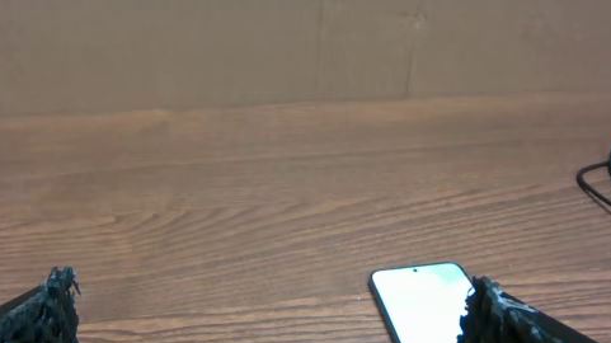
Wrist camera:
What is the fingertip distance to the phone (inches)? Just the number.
9.7
